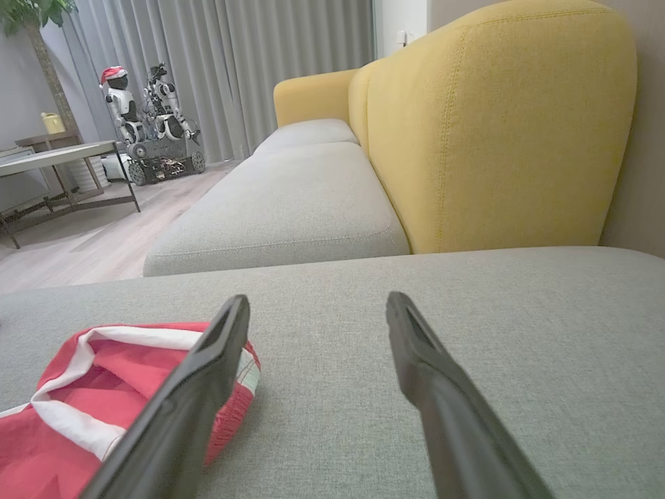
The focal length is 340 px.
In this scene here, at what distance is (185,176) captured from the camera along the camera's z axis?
3210 mm

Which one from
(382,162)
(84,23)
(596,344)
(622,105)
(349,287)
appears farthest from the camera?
(84,23)

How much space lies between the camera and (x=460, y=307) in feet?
1.14

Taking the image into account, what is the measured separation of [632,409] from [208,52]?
13.232ft

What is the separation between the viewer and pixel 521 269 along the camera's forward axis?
0.42 meters

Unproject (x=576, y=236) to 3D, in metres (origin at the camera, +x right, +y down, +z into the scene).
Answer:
(0.419, -0.021, 0.606)

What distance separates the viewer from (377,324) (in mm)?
330

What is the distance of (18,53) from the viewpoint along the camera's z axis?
2687mm

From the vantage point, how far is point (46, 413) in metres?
0.19

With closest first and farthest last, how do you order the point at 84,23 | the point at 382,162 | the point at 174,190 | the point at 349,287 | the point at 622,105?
1. the point at 349,287
2. the point at 622,105
3. the point at 382,162
4. the point at 174,190
5. the point at 84,23

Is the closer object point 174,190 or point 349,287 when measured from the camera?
point 349,287

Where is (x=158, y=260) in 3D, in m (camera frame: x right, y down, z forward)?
(-0.361, 0.023, 0.687)

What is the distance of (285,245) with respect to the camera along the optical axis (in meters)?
0.67

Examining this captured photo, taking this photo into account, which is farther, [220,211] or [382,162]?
[382,162]

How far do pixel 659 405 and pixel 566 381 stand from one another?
58 mm

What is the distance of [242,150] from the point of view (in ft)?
12.36

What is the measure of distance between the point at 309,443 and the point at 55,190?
10.650 feet

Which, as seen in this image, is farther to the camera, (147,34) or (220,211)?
(147,34)

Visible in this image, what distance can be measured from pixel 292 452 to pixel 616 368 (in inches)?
10.03

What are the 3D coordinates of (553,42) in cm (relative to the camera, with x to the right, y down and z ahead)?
(30.2, -28.3, 49.4)

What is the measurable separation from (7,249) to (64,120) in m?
1.52

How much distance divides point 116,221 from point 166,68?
2.11 metres

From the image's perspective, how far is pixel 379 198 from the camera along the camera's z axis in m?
0.84
